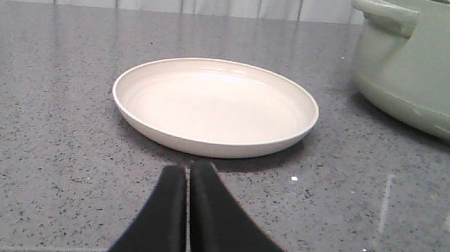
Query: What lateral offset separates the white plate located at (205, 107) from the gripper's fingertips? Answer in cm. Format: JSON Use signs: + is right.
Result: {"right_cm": 2.6}
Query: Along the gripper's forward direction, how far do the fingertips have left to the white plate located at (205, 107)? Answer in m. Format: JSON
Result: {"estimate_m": 0.287}
